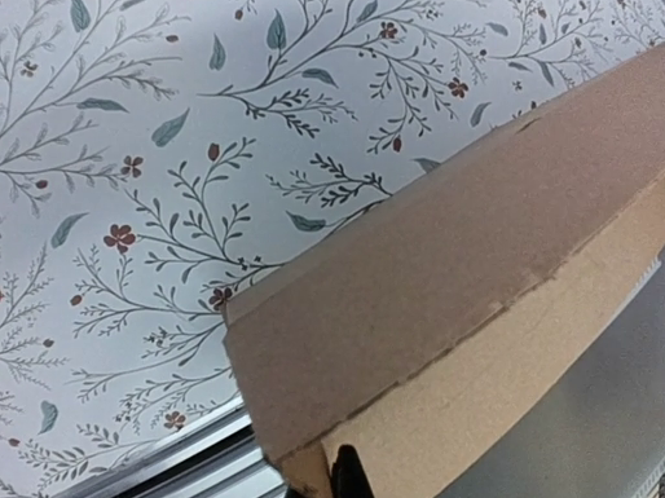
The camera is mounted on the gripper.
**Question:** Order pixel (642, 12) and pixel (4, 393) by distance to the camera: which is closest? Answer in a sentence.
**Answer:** Pixel (4, 393) is nearer the lens.

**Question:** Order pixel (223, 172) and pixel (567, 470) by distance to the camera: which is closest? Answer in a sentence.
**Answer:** Pixel (223, 172) is nearer the lens.

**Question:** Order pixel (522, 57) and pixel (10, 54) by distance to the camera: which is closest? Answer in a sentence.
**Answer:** Pixel (10, 54) is nearer the lens.

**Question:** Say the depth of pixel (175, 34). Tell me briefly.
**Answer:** 26.0 cm or so.

